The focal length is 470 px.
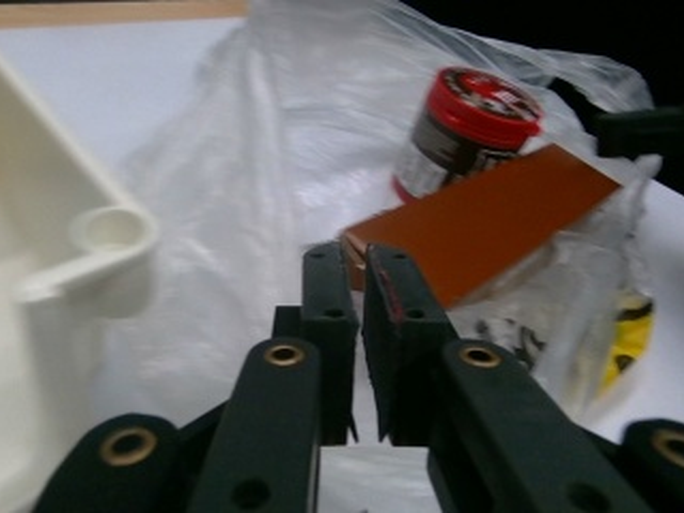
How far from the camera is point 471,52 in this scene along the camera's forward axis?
0.324 m

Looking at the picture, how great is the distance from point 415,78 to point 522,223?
15.7 cm

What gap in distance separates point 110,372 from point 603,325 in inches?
8.41

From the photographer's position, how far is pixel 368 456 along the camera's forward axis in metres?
0.162

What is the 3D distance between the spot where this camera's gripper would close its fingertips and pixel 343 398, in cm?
3.8

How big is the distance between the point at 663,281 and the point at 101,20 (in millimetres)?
496

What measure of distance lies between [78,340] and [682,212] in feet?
1.504

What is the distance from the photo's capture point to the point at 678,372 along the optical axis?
25.7 centimetres

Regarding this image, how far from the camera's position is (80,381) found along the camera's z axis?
0.109 meters

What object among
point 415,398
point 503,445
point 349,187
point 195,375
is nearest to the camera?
point 503,445

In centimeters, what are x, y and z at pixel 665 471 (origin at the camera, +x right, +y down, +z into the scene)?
(3.6, 2.4, 5.5)

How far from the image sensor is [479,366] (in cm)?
6.9

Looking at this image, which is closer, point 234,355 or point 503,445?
point 503,445

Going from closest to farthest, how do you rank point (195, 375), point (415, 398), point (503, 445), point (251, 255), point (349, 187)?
point (503, 445) → point (415, 398) → point (195, 375) → point (251, 255) → point (349, 187)

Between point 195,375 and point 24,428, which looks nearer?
point 24,428

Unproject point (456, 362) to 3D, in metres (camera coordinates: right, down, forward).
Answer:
(0.017, 0.016, 0.070)

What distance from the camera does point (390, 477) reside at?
160 millimetres

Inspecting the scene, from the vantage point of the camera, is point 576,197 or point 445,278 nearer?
point 445,278

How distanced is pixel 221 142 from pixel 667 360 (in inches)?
11.12

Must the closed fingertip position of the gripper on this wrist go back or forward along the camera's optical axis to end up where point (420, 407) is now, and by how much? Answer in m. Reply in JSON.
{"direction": "back", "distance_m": 0.035}

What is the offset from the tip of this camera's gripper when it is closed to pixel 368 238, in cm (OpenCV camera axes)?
(0.9, -1.5, 6.5)

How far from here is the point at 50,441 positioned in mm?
141

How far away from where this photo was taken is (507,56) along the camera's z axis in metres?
0.325

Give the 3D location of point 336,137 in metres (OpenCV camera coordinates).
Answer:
(-0.004, -0.084, 0.330)

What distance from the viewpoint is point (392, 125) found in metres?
0.352

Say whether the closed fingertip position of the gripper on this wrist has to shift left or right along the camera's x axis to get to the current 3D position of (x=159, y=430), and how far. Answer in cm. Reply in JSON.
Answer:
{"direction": "left", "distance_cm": 2.5}
